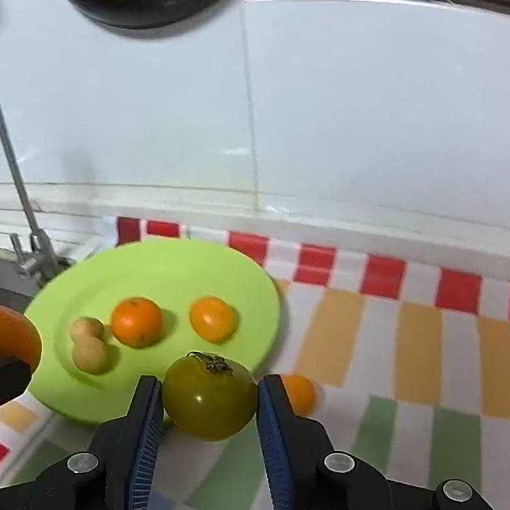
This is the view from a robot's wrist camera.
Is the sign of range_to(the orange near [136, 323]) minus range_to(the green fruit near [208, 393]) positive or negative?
positive

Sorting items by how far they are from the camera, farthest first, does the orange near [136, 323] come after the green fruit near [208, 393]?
no

